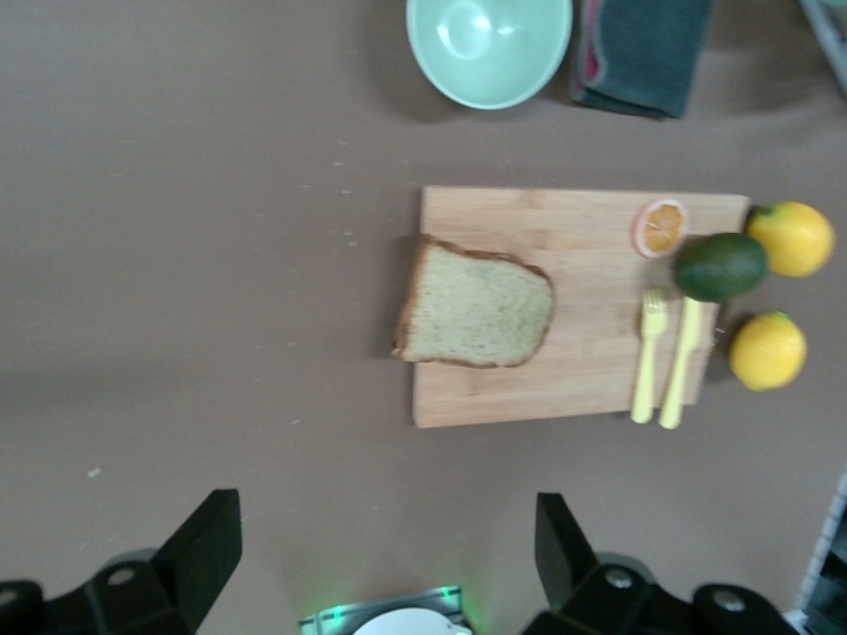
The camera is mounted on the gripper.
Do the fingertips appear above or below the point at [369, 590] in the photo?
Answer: above
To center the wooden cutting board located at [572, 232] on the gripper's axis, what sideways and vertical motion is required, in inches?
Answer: right by 5.9 in, up by 4.1 in
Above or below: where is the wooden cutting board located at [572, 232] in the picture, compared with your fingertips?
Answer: above
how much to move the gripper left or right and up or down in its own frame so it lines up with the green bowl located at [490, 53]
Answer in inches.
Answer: right by 2.5 in, up by 9.5 in
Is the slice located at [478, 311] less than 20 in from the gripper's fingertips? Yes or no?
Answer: yes
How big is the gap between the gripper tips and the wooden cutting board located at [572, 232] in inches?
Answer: 14.8 in
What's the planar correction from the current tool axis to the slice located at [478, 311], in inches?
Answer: right by 2.4 in, up by 1.2 in
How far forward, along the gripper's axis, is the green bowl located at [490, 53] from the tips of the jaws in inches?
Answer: 10.7 in
